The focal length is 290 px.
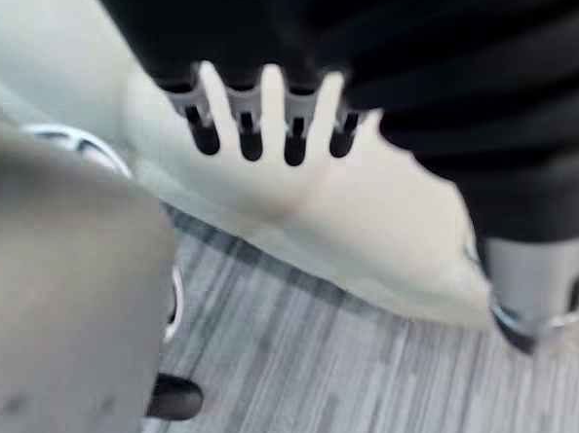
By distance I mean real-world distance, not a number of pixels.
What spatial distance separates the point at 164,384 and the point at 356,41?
642 millimetres

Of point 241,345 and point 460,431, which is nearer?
point 241,345

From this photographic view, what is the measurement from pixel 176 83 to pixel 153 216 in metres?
0.084

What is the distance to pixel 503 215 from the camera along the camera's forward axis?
10.6cm

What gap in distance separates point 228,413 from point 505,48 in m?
0.687

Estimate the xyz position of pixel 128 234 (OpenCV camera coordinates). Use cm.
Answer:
(-8.5, 1.0, 15.6)

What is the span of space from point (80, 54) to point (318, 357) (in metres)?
0.658

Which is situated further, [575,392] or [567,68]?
[575,392]

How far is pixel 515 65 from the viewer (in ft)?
0.225

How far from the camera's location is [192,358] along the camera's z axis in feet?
1.892

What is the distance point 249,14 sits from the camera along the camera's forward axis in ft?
0.263

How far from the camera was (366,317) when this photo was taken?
722mm

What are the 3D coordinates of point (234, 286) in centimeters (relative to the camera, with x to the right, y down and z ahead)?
(-11.8, 15.0, 63.0)

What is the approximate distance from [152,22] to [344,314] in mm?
706

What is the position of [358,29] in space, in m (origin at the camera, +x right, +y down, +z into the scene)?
(0.017, -0.047, 0.076)

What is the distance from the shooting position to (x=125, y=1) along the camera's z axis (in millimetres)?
77

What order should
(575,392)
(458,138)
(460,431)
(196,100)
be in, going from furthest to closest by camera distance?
(575,392) > (460,431) > (196,100) > (458,138)

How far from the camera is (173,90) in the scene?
0.447ft

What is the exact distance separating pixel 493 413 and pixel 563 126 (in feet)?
3.397

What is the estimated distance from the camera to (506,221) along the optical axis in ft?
0.354

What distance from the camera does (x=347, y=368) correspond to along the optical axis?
2.232ft

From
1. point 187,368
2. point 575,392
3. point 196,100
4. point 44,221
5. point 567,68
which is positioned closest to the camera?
point 567,68
